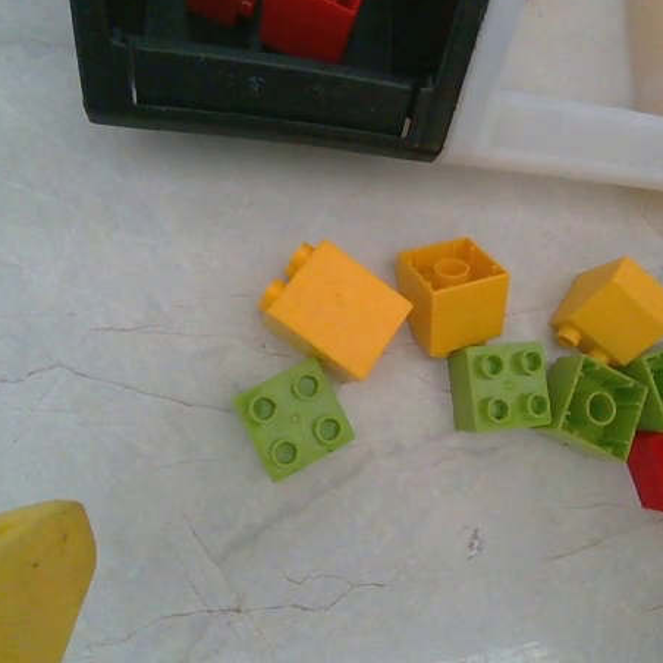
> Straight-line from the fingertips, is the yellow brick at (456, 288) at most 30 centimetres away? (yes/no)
Yes.
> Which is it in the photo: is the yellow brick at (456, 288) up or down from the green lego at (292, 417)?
Up.
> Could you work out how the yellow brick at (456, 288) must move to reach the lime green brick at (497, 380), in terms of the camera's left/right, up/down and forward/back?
1.7 centimetres right, 3.4 centimetres down and 1.1 centimetres forward.
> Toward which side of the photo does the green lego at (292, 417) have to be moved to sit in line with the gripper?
Right.
